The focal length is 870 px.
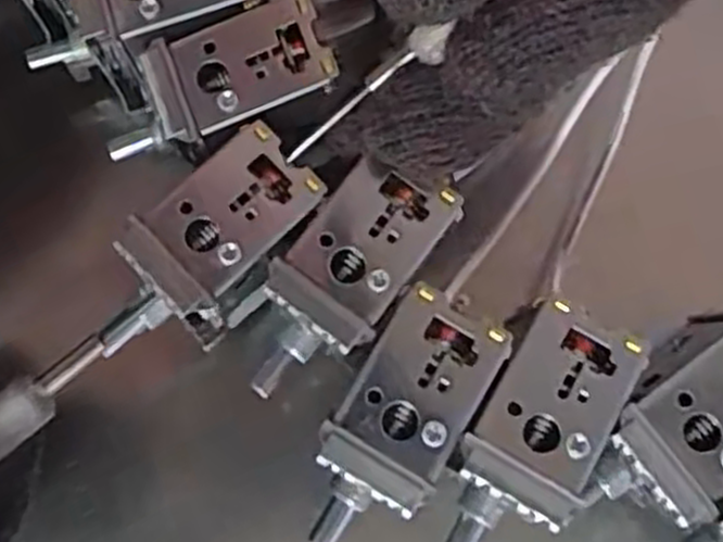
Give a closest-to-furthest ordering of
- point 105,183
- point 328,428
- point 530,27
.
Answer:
point 530,27 → point 328,428 → point 105,183

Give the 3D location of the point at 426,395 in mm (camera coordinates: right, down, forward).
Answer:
(12, 23, 164)

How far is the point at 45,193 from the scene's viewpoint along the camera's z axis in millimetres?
279

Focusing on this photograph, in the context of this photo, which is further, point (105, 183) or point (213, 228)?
point (105, 183)

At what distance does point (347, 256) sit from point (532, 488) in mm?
54

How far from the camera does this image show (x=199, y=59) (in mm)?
177

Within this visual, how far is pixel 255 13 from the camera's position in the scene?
177 millimetres

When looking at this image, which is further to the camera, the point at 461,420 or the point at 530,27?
the point at 461,420

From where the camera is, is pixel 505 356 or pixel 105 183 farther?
pixel 105 183

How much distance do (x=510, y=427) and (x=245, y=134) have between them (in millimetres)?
76

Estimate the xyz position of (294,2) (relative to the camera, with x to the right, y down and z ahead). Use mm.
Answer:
(-14, -55, 176)

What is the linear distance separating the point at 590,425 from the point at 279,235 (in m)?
0.068

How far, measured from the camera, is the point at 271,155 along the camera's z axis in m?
0.172

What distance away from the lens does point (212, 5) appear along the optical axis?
0.179 meters

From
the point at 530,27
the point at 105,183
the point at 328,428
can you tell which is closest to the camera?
the point at 530,27

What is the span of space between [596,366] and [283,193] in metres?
0.068

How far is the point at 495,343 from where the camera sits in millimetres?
165

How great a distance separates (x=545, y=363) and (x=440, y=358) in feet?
0.064

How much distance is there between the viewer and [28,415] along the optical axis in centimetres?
15.7

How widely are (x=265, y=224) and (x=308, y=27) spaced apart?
1.65 inches

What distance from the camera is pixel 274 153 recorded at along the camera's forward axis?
17.2 centimetres

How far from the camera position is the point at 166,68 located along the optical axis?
0.581 feet

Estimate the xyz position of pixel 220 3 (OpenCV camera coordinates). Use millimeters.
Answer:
(-30, -56, 179)
